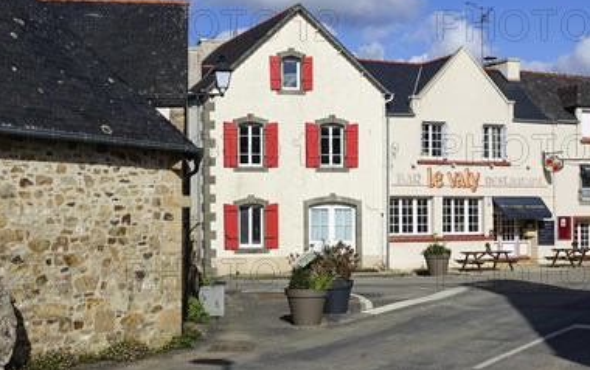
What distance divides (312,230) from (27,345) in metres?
17.5

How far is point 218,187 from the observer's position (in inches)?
1044

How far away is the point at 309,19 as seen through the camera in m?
27.9

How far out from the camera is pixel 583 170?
3254 centimetres

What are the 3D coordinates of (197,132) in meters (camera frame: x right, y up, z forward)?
(-2.01, 1.08, 17.26)

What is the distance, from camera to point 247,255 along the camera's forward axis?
87.9 feet

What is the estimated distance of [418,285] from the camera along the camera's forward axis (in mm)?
23254

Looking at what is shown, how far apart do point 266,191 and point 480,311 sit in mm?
11276

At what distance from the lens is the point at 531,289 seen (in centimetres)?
2182

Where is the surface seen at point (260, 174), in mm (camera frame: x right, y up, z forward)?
(-1134, 329, 27074)

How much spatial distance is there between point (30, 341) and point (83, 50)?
4837 mm

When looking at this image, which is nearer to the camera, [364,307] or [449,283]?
[364,307]

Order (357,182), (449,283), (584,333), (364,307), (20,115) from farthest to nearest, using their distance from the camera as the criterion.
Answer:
(357,182) → (449,283) → (364,307) → (584,333) → (20,115)

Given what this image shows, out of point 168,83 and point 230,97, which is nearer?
point 168,83

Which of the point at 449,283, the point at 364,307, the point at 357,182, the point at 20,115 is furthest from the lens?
the point at 357,182

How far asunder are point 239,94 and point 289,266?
19.1 ft

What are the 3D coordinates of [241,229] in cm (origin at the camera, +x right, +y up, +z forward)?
(-174, -143, 2707)

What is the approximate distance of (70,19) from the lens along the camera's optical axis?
2060cm

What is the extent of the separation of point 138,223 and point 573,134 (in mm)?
24519

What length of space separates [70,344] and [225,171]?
51.0 ft

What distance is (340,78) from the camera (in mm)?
28196

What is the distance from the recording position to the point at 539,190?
31.7 metres
